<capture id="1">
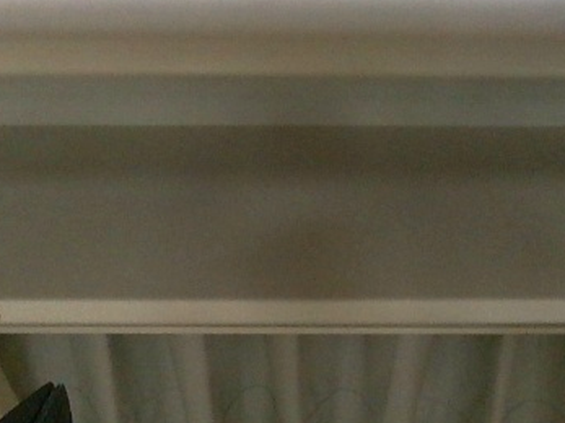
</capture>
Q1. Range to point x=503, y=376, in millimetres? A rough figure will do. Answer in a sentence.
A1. Relative to the camera, point x=503, y=376 sits at a depth of 838 millimetres.

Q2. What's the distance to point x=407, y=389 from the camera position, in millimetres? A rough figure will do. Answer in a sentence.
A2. The estimated depth of point x=407, y=389 from the camera is 788 millimetres.

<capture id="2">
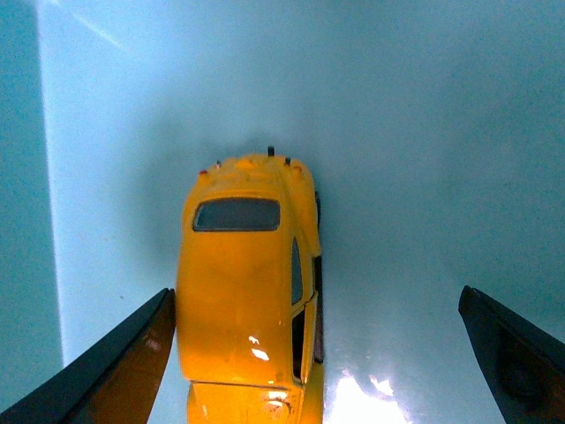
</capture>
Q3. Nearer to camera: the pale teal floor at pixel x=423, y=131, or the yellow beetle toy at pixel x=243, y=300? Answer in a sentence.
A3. Of the pale teal floor at pixel x=423, y=131 and the yellow beetle toy at pixel x=243, y=300, the lower depth value goes to the yellow beetle toy.

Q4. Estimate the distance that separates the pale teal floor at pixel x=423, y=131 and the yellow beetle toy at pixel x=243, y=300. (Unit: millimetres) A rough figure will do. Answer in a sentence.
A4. The estimated distance from the yellow beetle toy at pixel x=243, y=300 to the pale teal floor at pixel x=423, y=131 is 84 millimetres.

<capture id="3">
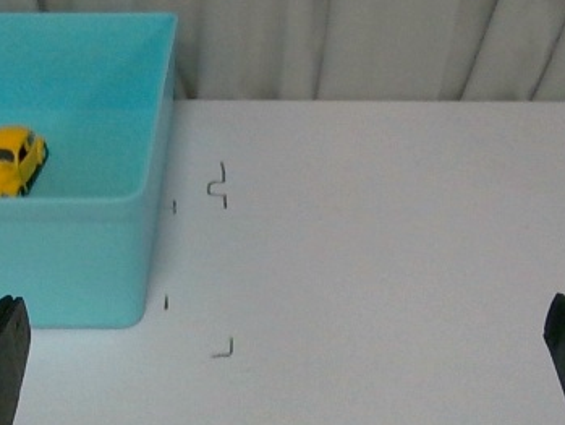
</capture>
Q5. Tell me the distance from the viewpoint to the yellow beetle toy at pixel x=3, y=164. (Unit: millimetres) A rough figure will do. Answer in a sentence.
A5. The z-distance from the camera to the yellow beetle toy at pixel x=3, y=164 is 477 millimetres.

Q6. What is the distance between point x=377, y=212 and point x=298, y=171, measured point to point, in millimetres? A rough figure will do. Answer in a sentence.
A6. Point x=298, y=171 lies at a distance from point x=377, y=212 of about 85 millimetres.

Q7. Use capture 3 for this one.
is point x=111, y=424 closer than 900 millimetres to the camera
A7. Yes

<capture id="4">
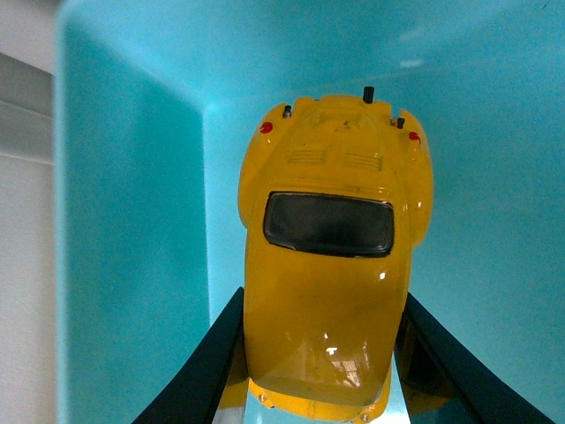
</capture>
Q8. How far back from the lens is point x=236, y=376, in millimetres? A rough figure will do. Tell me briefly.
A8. Measured from the camera, point x=236, y=376 is 77 millimetres away.

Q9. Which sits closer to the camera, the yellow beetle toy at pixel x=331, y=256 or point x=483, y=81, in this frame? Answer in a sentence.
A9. In this photo, of the yellow beetle toy at pixel x=331, y=256 and point x=483, y=81, the one closer to the camera is the yellow beetle toy at pixel x=331, y=256.

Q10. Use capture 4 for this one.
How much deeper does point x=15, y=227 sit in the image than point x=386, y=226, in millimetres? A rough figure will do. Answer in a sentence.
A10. Point x=15, y=227 sits deeper in the scene than point x=386, y=226, by 181 millimetres.

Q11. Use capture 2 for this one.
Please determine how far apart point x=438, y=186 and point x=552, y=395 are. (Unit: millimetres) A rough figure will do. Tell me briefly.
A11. The estimated distance from point x=552, y=395 to point x=438, y=186 is 67 millimetres.

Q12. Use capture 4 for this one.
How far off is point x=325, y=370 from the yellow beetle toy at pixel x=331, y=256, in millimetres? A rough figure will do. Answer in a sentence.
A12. In the real scene, the yellow beetle toy at pixel x=331, y=256 and point x=325, y=370 are separated by 25 millimetres, point to point.

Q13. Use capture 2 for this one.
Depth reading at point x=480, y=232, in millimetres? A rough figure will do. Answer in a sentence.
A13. Seen from the camera, point x=480, y=232 lies at a depth of 115 millimetres.

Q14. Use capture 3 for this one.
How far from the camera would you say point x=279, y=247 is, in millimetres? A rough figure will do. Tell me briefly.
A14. The distance from the camera to point x=279, y=247 is 506 millimetres.

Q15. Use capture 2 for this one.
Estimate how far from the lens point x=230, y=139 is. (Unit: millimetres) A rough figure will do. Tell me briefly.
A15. In camera coordinates, point x=230, y=139 has a depth of 136 millimetres.

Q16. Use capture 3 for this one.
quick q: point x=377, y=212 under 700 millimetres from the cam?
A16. Yes

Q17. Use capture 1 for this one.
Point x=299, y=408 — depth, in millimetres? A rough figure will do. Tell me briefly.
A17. Point x=299, y=408 appears at a camera distance of 828 millimetres.

